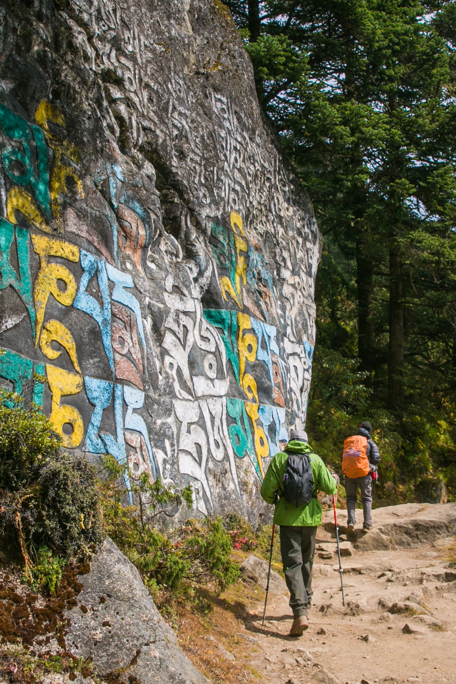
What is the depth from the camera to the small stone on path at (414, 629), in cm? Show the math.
Edges: (402, 627), (426, 631)
True size across the line of sight ≈ 21.2 cm
Size in the image = √((426 − 402)² + (631 − 627)²) = 24 px
Focal length ≈ 590 px
Depth = focal length × true size ÷ size in the image = 590 × 21.2 ÷ 24 = 521.2 cm
